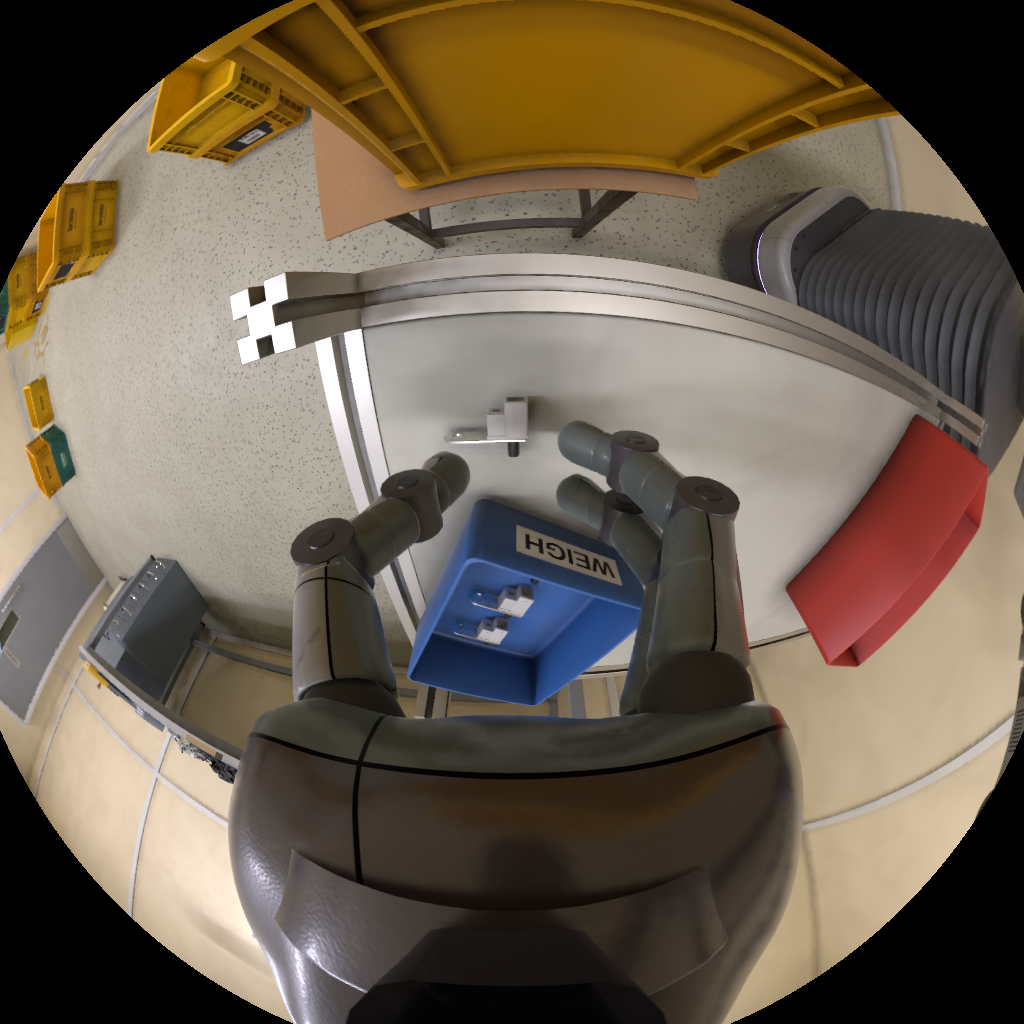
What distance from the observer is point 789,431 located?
168 mm

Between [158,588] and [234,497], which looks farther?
[158,588]

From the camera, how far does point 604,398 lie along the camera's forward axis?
165 millimetres

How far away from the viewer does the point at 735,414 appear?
0.17 metres

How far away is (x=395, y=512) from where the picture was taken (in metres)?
0.09

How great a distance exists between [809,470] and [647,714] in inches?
10.35

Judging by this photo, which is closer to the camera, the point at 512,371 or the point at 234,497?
the point at 512,371

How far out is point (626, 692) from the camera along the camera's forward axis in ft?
0.21

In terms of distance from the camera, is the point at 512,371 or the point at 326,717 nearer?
the point at 326,717

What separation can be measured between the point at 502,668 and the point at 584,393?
0.804 feet

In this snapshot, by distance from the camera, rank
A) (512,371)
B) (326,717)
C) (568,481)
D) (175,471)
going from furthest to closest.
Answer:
1. (175,471)
2. (512,371)
3. (568,481)
4. (326,717)

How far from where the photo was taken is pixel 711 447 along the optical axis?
0.588 feet

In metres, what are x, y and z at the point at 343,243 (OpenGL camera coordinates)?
(-0.408, 0.651, -0.556)

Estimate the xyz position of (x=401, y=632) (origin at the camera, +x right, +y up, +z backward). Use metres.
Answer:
(-0.516, -0.562, -1.440)

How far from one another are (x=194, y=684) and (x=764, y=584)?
9.320ft

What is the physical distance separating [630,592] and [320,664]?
0.18 meters

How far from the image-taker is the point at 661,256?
22.82 inches

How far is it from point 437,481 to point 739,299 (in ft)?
0.59

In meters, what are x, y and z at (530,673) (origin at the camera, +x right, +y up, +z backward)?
(0.018, -0.154, -0.295)

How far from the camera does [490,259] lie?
0.12 metres

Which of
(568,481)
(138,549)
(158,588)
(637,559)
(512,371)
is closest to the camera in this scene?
(637,559)

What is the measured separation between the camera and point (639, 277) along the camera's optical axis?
12.6 cm

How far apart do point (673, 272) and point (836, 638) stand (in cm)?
31.8
